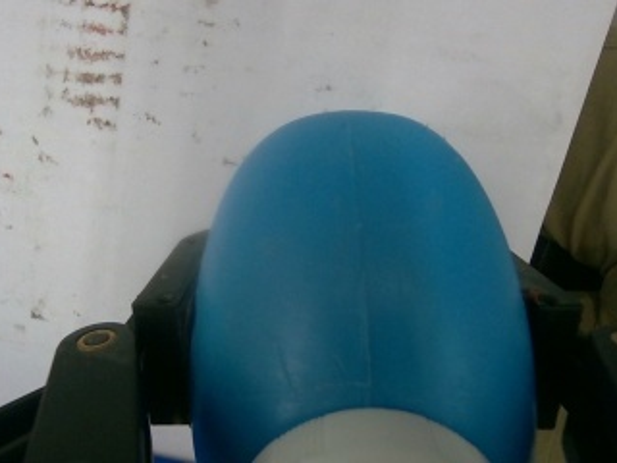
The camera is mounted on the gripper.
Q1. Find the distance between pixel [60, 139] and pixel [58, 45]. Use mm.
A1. 46 millimetres

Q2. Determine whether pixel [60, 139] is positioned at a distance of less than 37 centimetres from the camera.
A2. yes

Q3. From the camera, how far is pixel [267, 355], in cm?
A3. 6.5 centimetres

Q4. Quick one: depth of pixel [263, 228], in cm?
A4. 7.6 centimetres

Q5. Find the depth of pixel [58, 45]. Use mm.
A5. 200 millimetres

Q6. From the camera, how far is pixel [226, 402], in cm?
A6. 6.6 centimetres

